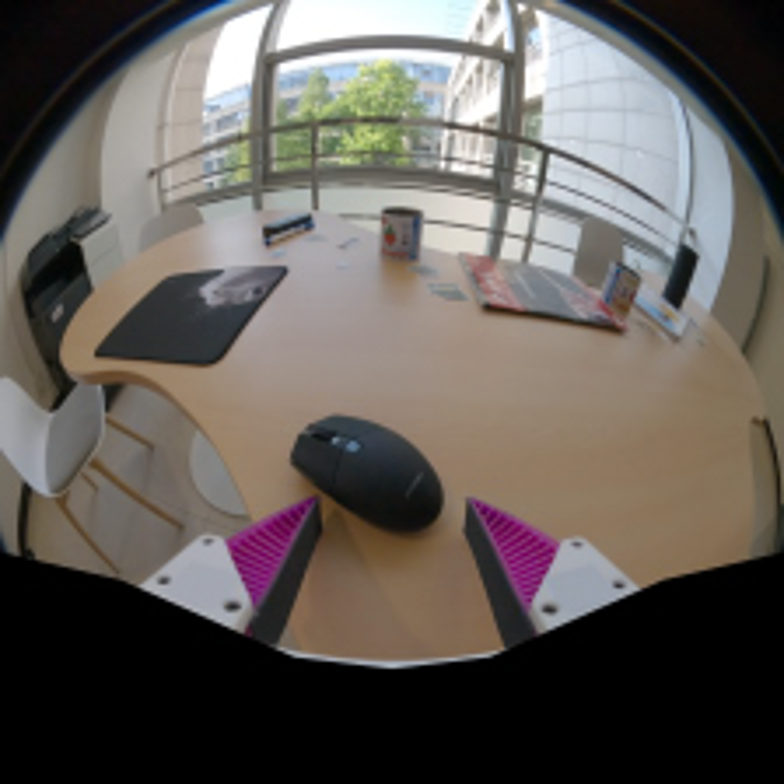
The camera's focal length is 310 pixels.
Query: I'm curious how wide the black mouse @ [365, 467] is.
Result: 5.7 centimeters
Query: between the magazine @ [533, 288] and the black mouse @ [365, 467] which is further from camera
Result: the magazine
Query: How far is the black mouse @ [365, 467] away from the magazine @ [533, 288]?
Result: 42.1 centimeters
